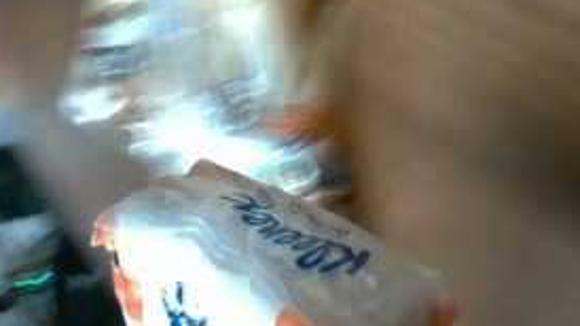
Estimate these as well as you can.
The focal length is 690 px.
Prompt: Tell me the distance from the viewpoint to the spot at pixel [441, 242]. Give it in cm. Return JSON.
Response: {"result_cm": 17.4}

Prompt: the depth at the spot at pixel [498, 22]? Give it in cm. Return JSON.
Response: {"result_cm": 13.5}

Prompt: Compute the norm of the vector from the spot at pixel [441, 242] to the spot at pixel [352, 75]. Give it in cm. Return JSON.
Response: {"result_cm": 5.0}

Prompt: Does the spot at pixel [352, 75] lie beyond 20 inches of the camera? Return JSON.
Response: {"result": false}

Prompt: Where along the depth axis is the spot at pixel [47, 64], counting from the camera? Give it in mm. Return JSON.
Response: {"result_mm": 524}

